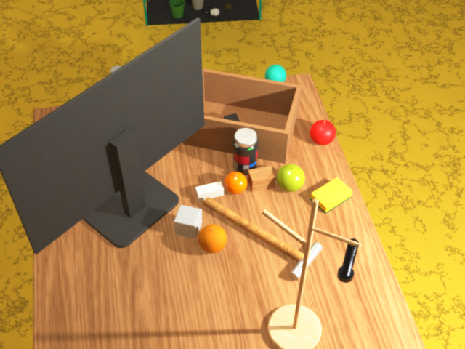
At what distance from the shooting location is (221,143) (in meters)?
1.814

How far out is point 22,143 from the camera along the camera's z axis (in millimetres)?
1270

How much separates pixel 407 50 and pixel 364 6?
0.442 meters

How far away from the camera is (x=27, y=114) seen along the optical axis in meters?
3.131

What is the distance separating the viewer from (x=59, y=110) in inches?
51.22

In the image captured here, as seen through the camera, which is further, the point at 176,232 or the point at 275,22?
the point at 275,22

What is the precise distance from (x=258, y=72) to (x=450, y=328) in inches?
63.00

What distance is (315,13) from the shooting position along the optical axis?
3.677 metres

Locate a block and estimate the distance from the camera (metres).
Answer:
(209, 190), 1.712 metres

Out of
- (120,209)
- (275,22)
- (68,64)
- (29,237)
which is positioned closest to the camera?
(29,237)

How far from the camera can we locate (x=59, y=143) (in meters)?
1.353

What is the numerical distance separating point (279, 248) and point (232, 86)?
54.6 cm

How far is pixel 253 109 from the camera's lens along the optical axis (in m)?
1.948

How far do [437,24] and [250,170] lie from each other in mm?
2332

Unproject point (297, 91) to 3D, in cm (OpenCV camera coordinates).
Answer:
(18.5, -23.6, 183.0)

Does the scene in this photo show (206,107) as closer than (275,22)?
Yes

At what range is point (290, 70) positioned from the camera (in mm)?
3354

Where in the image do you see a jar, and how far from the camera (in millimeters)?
(245, 150), 1700 millimeters

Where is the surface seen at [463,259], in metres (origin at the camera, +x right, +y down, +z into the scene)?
(0.930, 0.341, 2.599)
